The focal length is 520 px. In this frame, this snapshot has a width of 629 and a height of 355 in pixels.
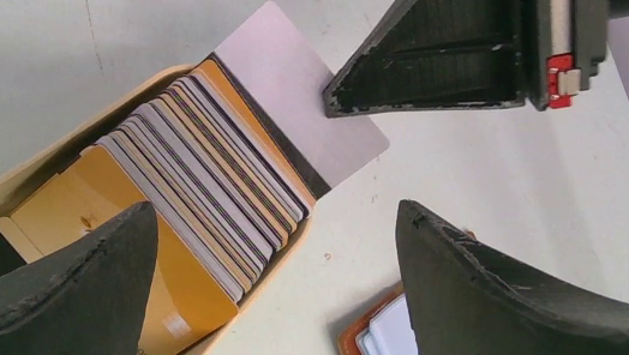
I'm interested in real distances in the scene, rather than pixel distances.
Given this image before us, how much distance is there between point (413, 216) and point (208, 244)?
10.2 centimetres

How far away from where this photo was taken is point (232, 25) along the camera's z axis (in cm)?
31.7

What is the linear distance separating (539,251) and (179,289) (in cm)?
33.9

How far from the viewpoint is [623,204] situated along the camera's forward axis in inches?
22.15

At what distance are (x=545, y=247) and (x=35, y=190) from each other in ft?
1.305

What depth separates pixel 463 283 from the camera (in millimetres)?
98

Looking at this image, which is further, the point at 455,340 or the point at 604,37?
the point at 604,37

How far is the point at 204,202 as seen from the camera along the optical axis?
0.701 feet

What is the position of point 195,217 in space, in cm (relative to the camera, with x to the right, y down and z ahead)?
(-4.9, 1.6, 20.9)

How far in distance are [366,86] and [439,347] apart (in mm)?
131

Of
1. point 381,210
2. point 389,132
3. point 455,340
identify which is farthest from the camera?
point 389,132

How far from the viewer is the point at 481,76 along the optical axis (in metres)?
0.207

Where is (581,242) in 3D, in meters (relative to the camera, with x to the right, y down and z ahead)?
(0.242, 0.059, 0.486)

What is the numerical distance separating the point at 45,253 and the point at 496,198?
0.342 metres

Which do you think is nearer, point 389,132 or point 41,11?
point 41,11

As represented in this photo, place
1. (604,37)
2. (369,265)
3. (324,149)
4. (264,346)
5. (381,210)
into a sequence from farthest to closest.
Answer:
1. (381,210)
2. (369,265)
3. (264,346)
4. (324,149)
5. (604,37)

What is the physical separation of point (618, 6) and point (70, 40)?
240 millimetres

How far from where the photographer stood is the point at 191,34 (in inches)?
11.66

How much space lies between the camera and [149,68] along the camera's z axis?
10.72 inches

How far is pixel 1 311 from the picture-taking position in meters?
0.072

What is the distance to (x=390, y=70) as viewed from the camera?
0.703 feet

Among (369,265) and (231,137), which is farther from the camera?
(369,265)

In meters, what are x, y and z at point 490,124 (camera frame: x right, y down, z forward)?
(0.153, -0.047, 0.459)
